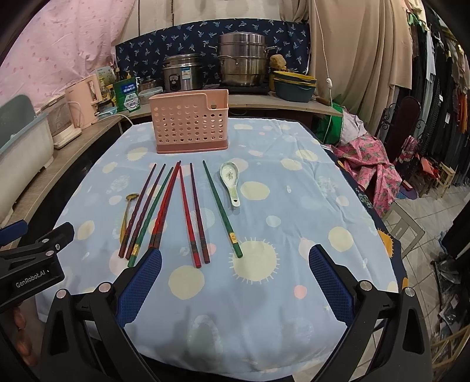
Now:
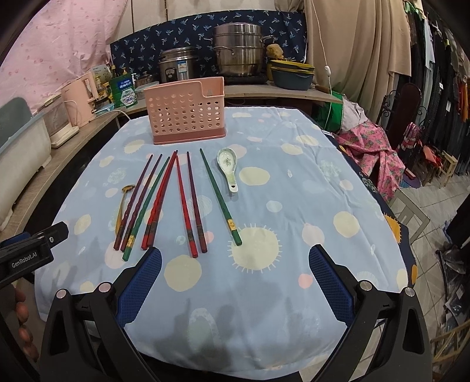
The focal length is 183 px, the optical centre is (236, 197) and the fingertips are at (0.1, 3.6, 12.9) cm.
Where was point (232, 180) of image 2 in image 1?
[234, 195]
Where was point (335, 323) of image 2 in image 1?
[328, 329]
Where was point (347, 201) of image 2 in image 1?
[342, 216]
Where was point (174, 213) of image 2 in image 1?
[178, 224]
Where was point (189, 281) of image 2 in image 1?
[192, 290]
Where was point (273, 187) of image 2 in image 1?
[272, 202]
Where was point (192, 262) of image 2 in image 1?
[195, 273]
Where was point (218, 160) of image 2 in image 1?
[221, 174]
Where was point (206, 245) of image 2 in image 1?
[208, 256]
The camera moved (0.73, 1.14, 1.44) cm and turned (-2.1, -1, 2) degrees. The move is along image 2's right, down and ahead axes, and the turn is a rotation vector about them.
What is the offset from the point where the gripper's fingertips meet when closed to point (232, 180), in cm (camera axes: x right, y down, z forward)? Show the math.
In image 1: (234, 195)
Lens distortion: small
Corrected for the turn = (234, 195) rotated by (2.1, 1, -2) degrees = (237, 188)
Shift in y = 188 - 180 = 8 px, too small to triangulate
Depth: about 28.6 cm
Right of the camera = (x - centre x) * depth / focal length = (232 - 236) * 28.6 / 183 = -0.6 cm
Down from the camera = (y - centre y) * depth / focal length = (180 - 197) * 28.6 / 183 = -2.7 cm
Offset = (right, down, depth) - fingertips = (-0.6, -2.7, 28.6) - (0.1, 3.6, 12.9) = (-0.7, -6.3, 15.7) cm
Would the fingertips close on that exact spot? no
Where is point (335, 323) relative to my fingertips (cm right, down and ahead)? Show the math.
In image 1: (328, 329)
Lens distortion: too large to triangulate
Depth: about 14.3 cm
Right of the camera: about 10.9 cm
Down from the camera: about 13.9 cm
Offset = (right, down, depth) - fingertips = (10.9, 13.9, 14.3) - (0.1, 3.6, 12.9) = (10.8, 10.3, 1.4) cm
Would the fingertips close on that exact spot? no
